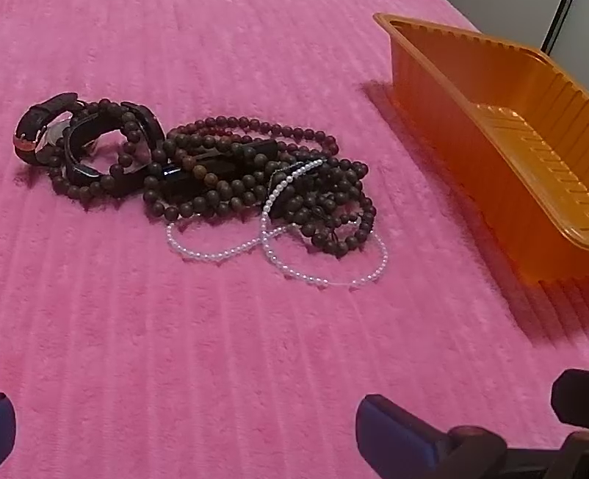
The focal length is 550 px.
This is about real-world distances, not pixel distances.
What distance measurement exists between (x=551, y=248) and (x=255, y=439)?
0.204 metres

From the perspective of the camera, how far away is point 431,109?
0.396m

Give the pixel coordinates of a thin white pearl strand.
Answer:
(272, 256)

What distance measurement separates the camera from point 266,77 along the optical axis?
43.4cm

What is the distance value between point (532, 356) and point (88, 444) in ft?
0.779

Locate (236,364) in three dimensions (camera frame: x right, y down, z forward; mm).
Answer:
(-25, 55, 236)

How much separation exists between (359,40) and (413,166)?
213 mm

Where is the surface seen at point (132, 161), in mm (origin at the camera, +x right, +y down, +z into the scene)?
(-88, -43, 289)

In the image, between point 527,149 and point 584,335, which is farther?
point 527,149

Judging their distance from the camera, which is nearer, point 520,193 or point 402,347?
point 402,347

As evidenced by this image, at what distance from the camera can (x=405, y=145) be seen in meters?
0.407

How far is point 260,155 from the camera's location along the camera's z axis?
1.017 feet

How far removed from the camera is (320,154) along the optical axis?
36.5 cm

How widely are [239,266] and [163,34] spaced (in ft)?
0.910

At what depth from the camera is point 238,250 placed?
28.4cm

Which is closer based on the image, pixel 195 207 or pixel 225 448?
pixel 225 448

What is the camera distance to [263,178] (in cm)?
31.1

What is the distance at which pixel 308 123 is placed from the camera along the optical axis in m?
0.395
